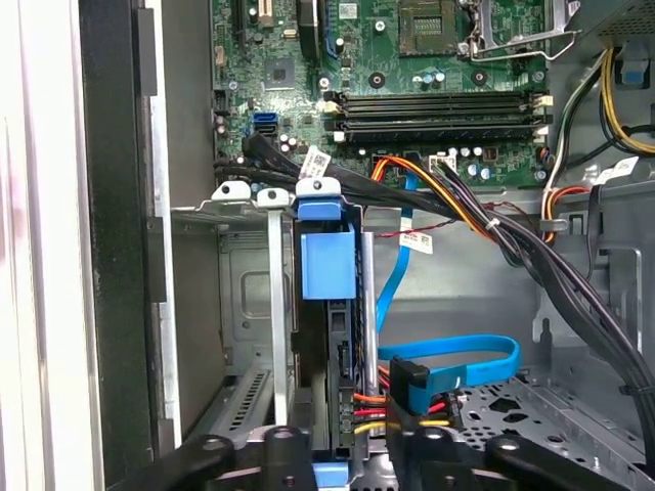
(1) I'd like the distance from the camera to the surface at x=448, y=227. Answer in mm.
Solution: 318 millimeters
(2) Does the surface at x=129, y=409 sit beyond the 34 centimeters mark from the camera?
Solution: no
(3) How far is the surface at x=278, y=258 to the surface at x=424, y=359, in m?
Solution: 0.204 meters
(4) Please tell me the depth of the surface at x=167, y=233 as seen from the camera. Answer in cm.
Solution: 15.2 centimeters
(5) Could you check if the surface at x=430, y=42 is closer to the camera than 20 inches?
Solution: yes
